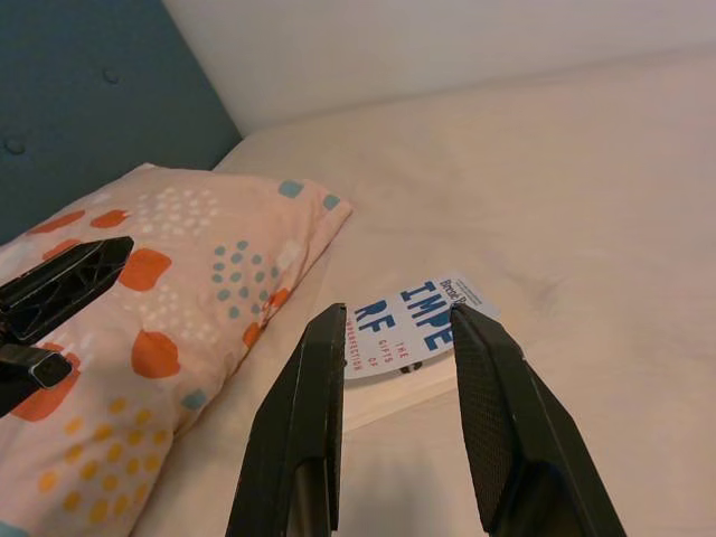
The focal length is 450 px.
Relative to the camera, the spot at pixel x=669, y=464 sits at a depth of 13 in.
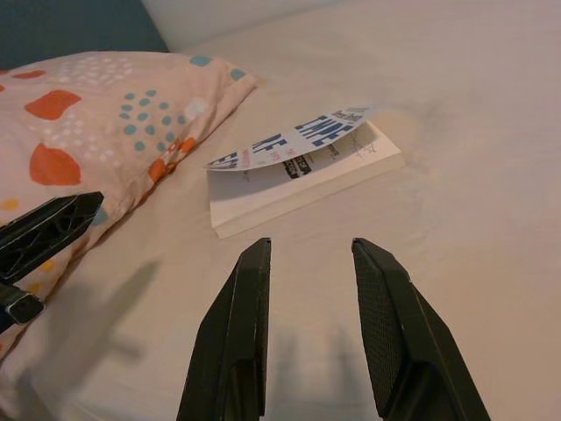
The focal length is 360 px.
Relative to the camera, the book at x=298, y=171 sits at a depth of 14 in.
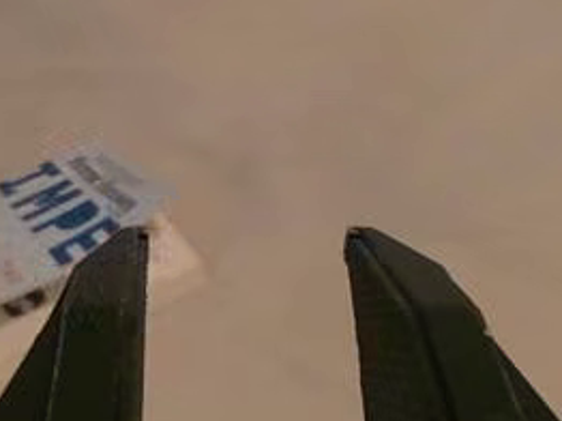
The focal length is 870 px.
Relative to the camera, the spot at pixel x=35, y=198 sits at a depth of 20 in.
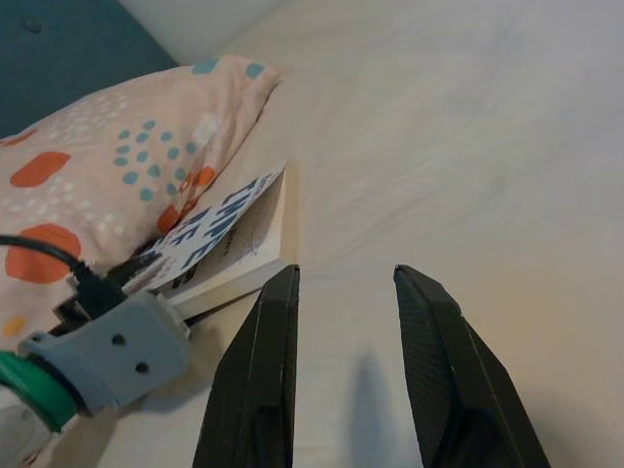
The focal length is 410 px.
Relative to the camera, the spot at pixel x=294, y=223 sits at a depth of 12 in.
